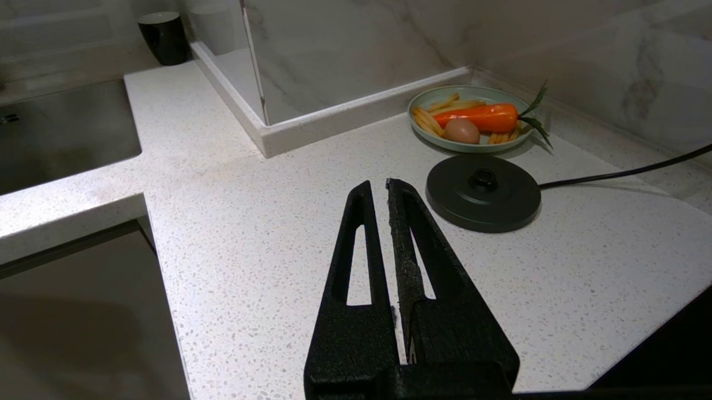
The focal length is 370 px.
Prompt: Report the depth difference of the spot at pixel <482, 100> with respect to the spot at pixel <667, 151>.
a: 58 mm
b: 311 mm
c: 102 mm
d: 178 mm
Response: d

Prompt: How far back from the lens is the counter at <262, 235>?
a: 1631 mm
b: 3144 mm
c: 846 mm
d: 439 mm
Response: d

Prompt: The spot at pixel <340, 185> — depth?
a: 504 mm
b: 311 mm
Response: a

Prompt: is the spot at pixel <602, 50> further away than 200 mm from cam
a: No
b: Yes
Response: b

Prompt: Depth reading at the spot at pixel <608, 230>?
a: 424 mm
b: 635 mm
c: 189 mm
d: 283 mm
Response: a

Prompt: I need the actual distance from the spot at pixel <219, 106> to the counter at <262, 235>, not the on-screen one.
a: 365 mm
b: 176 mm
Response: a

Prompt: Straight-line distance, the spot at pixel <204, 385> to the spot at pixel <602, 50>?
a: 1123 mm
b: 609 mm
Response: b

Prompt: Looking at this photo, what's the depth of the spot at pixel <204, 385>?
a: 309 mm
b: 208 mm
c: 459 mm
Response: a

